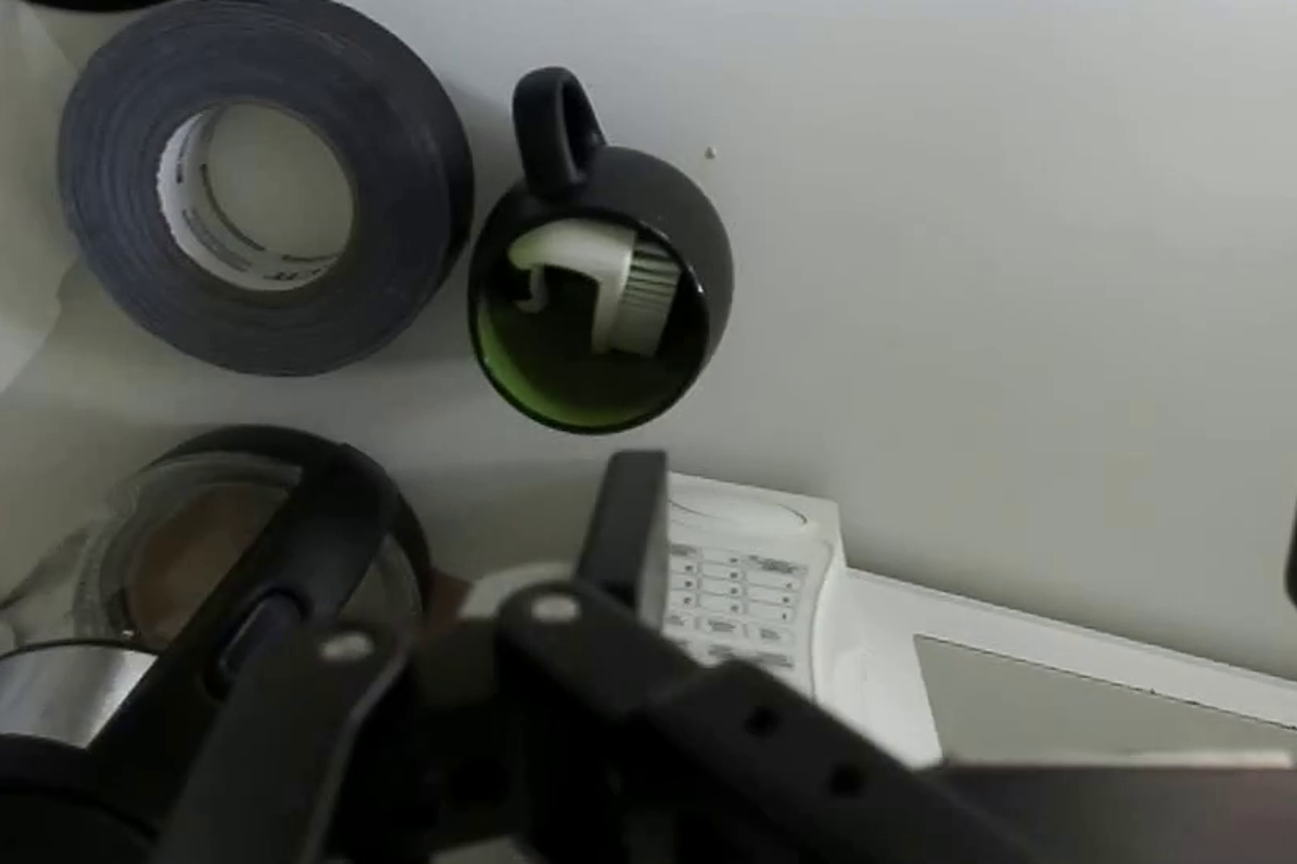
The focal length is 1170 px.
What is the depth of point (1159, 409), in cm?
56.2
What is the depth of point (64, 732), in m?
0.346
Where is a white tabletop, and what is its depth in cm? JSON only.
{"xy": [971, 172], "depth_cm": 51.7}
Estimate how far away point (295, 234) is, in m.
0.524
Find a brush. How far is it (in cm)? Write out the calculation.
Position in the image: (610, 266)
Edges: (521, 236), (666, 323)
Size in pixels = √((666 - 521)² + (323 - 236)²) = 169 px
Real size ≈ 6.6 cm
Depth = focal length × real size / size in pixels = 1170 × 6.6 / 169 = 45.7 cm
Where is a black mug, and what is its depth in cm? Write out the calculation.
Position in the image: (685, 207)
Edges: (563, 430), (635, 151)
Size in pixels = √((635 - 563)² + (430 - 151)²) = 288 px
Real size ≈ 11.1 cm
Depth = focal length × real size / size in pixels = 1170 × 11.1 / 288 = 45.1 cm
